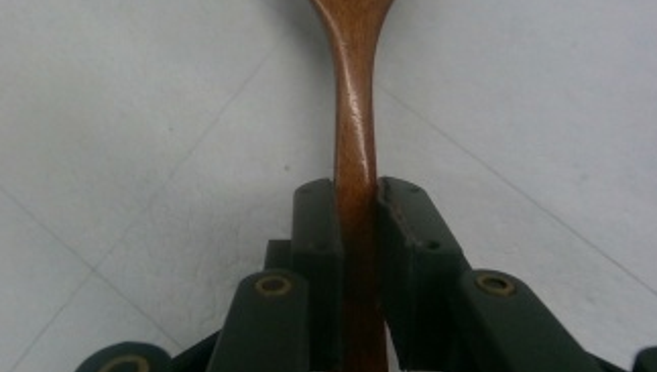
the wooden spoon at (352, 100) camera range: 9.6 cm
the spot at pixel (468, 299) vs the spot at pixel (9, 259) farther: the spot at pixel (9, 259)
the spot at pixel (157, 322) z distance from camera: 12.4 cm
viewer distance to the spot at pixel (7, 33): 13.2 cm
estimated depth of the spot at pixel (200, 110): 12.8 cm
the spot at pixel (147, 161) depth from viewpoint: 12.7 cm
